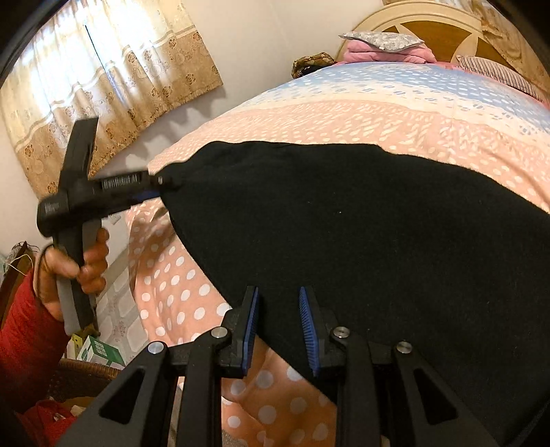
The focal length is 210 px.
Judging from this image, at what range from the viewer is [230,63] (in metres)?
1.179

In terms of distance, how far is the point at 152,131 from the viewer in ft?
3.474

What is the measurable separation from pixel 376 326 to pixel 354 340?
0.035m

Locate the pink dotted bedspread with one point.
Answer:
(395, 113)

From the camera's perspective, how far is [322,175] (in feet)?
0.571

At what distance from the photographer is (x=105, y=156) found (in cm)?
87.1

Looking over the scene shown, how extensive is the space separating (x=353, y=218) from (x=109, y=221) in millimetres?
1602

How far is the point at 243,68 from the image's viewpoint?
1.266 m

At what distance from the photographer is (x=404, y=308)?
9.4 cm

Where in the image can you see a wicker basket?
(83,375)

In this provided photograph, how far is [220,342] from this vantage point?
0.069 metres

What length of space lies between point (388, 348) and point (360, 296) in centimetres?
4.3

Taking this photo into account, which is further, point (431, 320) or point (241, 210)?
point (241, 210)

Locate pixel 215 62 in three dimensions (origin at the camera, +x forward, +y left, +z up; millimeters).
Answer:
(1106, 448, 1275)

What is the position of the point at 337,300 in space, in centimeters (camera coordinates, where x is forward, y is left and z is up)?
(11.1, -3.3, -3.5)

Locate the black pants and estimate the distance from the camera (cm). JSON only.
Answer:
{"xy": [361, 220], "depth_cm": 13.7}

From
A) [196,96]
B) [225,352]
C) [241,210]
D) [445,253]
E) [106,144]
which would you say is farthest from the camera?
[196,96]

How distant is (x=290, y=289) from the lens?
123 millimetres

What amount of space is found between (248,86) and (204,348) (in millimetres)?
1813
